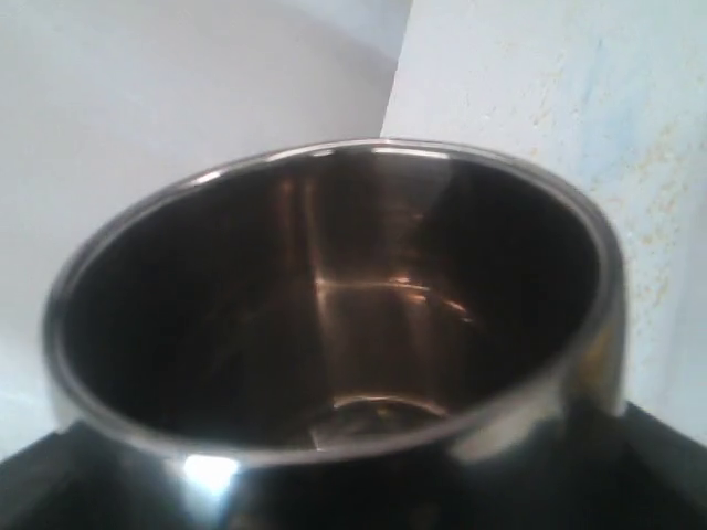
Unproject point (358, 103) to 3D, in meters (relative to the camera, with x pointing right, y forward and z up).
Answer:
(0.007, 0.593, 0.150)

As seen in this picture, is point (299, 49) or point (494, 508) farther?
point (299, 49)

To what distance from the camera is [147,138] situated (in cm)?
48.0

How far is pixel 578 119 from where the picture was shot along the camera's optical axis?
0.346 meters

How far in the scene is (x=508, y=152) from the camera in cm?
39.0

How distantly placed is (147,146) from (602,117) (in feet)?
1.190

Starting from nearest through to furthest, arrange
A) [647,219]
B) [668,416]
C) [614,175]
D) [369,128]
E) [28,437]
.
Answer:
[668,416], [647,219], [614,175], [28,437], [369,128]

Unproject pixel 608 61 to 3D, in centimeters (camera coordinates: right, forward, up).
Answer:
(15.9, 34.1, 11.2)

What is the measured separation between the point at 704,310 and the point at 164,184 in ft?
1.357

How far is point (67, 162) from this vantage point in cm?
44.8

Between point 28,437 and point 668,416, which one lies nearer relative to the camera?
point 668,416

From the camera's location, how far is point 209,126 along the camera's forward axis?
0.507 m

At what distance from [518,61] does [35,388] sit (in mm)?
456

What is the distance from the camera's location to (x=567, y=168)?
342 millimetres

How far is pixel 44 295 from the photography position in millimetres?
442

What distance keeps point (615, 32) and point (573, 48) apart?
0.031m

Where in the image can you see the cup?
(330, 321)

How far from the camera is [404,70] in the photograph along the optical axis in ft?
1.873
